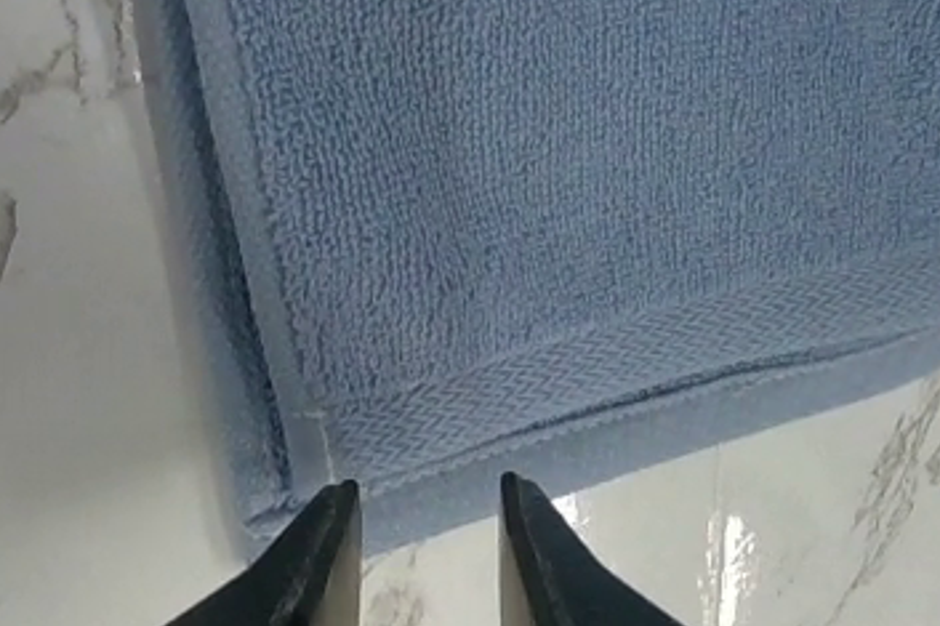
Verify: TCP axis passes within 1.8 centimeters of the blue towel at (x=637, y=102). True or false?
False.
